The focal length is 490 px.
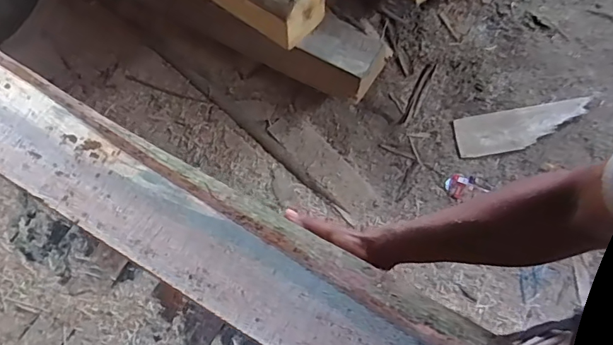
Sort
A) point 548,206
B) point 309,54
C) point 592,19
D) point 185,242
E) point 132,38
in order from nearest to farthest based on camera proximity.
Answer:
point 548,206, point 185,242, point 309,54, point 592,19, point 132,38

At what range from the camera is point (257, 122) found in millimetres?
1744

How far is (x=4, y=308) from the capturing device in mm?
1479

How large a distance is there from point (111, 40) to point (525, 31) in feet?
5.00

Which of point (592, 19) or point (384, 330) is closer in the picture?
point (384, 330)

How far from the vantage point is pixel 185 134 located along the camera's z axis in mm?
1713

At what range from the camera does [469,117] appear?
1.63m

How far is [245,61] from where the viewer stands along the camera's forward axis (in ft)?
5.56

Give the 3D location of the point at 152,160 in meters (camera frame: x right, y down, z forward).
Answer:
(-0.187, -0.014, 0.593)

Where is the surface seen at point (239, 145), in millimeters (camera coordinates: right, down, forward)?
(-233, -93, 1697)

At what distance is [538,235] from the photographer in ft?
1.68

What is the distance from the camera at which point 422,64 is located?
1649mm

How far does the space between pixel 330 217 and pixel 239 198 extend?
1.03m

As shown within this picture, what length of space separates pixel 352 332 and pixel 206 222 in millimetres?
201

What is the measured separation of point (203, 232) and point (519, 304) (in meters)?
1.19

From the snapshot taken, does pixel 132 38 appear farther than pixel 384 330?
Yes

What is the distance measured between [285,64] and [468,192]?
2.327ft

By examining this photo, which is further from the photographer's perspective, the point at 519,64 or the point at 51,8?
the point at 51,8

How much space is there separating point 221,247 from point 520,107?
1.36 meters

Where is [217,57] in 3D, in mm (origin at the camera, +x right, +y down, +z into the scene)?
(-314, -408, 1738)

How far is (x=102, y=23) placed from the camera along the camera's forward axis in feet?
6.28

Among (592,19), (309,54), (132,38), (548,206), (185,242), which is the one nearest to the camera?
(548,206)

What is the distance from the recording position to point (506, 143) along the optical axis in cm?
157.0
